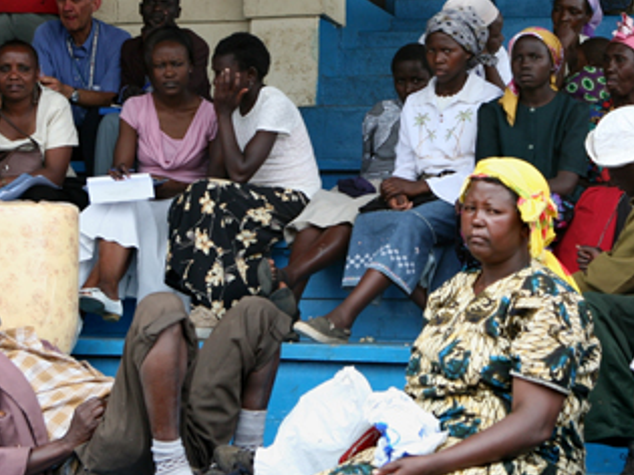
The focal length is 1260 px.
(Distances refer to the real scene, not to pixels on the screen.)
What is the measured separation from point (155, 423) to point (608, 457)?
5.03 feet

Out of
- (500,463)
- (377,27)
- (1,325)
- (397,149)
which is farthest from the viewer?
(377,27)

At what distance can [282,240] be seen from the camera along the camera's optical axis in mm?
5407

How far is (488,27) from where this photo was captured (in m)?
6.78

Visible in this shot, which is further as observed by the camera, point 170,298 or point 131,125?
point 131,125

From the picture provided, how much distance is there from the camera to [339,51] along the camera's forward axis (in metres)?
7.52

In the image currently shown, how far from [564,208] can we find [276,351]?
1516 mm

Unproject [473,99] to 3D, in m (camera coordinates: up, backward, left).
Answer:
(0.62, -5.59, -0.70)

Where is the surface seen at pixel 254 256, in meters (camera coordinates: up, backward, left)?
(-0.08, -5.32, 0.26)

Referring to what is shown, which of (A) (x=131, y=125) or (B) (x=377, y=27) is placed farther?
(B) (x=377, y=27)

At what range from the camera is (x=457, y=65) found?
5560mm

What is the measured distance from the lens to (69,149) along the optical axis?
19.6 ft

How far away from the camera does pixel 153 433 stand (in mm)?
3865

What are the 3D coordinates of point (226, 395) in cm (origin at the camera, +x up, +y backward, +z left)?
(-49, -401, 28)

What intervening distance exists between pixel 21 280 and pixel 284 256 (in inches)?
46.3

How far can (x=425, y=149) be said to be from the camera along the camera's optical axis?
5.54m

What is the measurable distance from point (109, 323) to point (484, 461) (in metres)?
2.74

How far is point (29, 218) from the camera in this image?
4.85 m

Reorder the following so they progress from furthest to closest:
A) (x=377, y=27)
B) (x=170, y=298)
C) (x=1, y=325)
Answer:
(x=377, y=27) > (x=1, y=325) > (x=170, y=298)

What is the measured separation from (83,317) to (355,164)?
64.5 inches

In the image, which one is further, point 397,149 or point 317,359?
point 397,149

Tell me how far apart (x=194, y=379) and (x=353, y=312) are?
39.7 inches

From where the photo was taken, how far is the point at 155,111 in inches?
230
